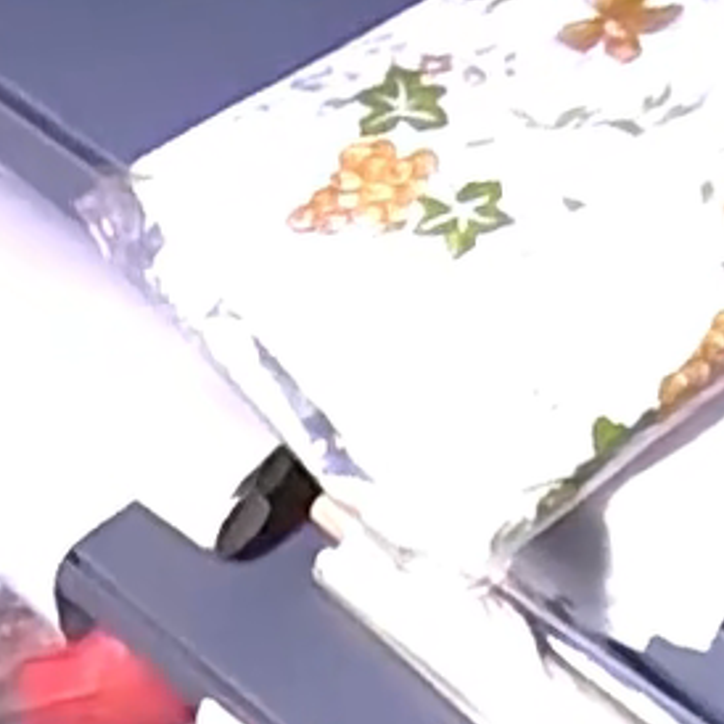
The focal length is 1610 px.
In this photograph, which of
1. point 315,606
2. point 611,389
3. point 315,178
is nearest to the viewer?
point 611,389

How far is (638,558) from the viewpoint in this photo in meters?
0.588

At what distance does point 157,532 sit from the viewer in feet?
3.628

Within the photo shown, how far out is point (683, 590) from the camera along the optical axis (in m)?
0.582

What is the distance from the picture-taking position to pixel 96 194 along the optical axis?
2.179 feet

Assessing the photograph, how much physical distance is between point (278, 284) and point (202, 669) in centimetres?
50.0

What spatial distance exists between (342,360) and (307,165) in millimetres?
93

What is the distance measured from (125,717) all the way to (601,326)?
2.935 ft

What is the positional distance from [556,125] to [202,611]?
1.801 feet

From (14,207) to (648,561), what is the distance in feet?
2.590

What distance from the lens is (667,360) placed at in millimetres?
584

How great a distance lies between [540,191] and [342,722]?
0.528m

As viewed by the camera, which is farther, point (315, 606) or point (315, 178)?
point (315, 606)

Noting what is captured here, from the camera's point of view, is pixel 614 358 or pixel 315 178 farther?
pixel 315 178

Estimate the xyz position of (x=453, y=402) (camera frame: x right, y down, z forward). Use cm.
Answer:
(3.4, 1.5, 59.0)

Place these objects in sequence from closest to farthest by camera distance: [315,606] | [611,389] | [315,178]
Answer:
1. [611,389]
2. [315,178]
3. [315,606]

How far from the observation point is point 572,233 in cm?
62.0

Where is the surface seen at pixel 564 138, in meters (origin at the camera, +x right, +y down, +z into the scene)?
(0.081, -0.089, 0.645)

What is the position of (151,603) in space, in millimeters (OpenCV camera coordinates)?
(-141, 163, 1097)

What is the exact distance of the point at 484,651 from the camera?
1.020 meters

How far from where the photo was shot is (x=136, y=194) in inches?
26.11

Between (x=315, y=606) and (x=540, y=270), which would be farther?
(x=315, y=606)

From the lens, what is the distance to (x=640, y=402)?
22.85 inches
